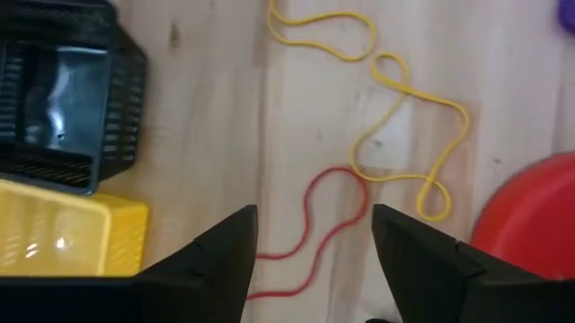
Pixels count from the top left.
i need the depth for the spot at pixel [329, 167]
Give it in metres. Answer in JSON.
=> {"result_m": 0.196}
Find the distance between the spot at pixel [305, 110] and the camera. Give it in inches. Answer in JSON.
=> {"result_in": 7.8}
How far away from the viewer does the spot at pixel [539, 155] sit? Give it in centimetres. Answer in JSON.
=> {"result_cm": 17.9}
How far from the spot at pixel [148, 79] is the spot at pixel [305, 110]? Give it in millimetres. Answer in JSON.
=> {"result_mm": 120}
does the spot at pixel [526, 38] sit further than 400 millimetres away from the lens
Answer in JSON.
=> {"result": false}
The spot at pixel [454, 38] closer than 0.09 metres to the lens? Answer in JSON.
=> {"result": false}
